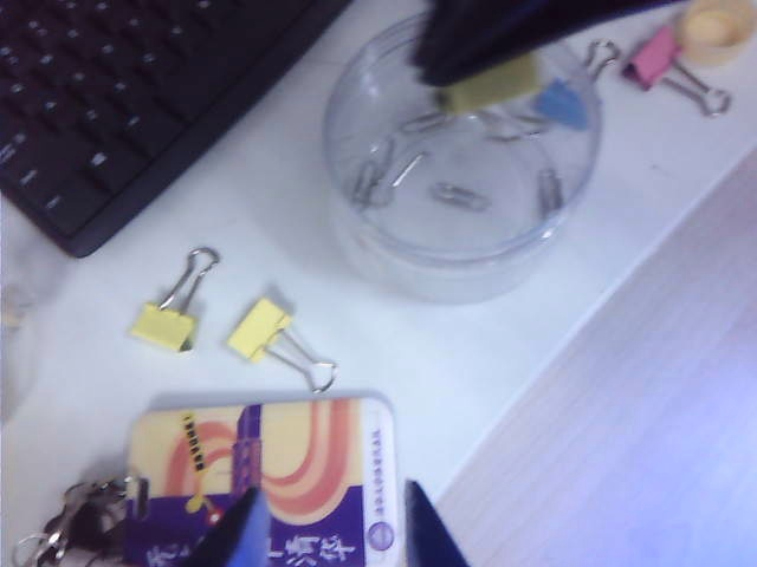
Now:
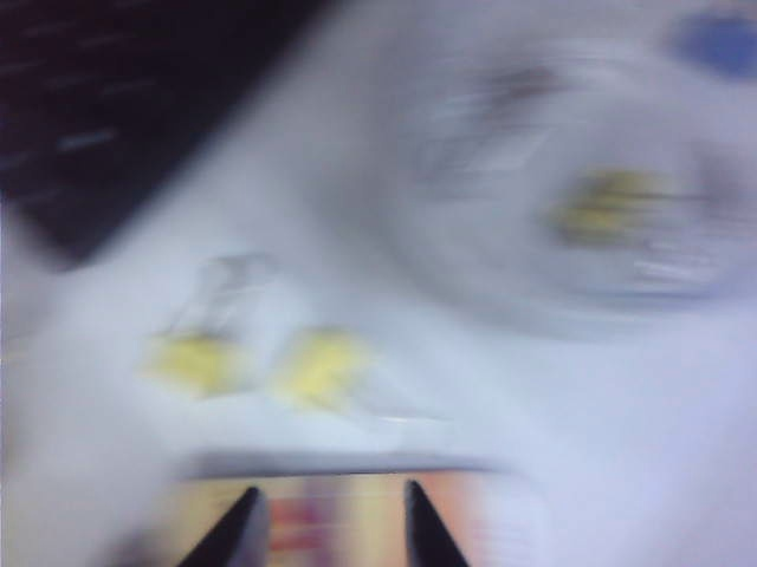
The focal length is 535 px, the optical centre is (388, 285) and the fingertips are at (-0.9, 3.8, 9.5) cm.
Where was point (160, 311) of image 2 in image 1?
[150, 287]
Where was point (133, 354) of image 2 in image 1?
[124, 322]
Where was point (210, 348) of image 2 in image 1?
[182, 316]
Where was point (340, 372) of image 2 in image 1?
[271, 330]
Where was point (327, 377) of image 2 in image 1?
[262, 334]
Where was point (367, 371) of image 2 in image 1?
[291, 329]
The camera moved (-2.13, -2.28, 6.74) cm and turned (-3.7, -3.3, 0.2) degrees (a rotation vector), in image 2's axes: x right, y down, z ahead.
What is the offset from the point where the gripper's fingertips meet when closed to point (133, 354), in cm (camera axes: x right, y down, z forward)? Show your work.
In image 1: (124, 322)
Lens distortion: small
Without the rotation = (124, 322) rotated by (3.7, 3.3, -0.2) degrees = (162, 288)
Disparity in y = 288 − 354 = -66 px
Pixels from centre = 288 − 285 = 3 px
Depth = (focal length × move down − pixels from centre × move ahead) / disparity = (535 × (-2.28) − 3 × 6.74) / (-66) = (-1219.8 − 20.22) / (-66) = -1240.02 / (-66) = 18.8 cm
Right of the camera = (x − centre x) × depth / focal length = (133 − 388) × 18.8 / 535 = -9.0 cm
Down from the camera = (y − centre y) × depth / focal length = (354 − 285) × 18.8 / 535 = 2.4 cm
From the fingertips = (right, down, depth) − fingertips = (-9.0, 2.4, 18.8) − (-0.9, 3.8, 9.5) = (-8.1, -1.4, 9.3) cm
Between the fingers? no
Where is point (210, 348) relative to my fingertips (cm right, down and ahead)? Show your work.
In image 1: (182, 316)
Lens distortion: small
Without the rotation = (182, 316) rotated by (3.7, 3.3, -0.2) degrees = (217, 282)
Disparity in y = 282 − 348 = -66 px
Pixels from centre = 282 − 285 = -3 px
Depth = (focal length × move down − pixels from centre × move ahead) / disparity = (535 × (-2.28) − (-3) × 6.74) / (-66) = (-1219.8 − (-20.22)) / (-66) = -1199.58 / (-66) = 18.2 cm
Right of the camera = (x − centre x) × depth / focal length = (210 − 388) × 18.2 / 535 = -6.1 cm
Down from the camera = (y − centre y) × depth / focal length = (348 − 285) × 18.2 / 535 = 2.1 cm
From the fingertips = (right, down, depth) − fingertips = (-6.1, 2.1, 18.2) − (-0.9, 3.8, 9.5) = (-5.2, -1.7, 8.7) cm
Between the fingers? no
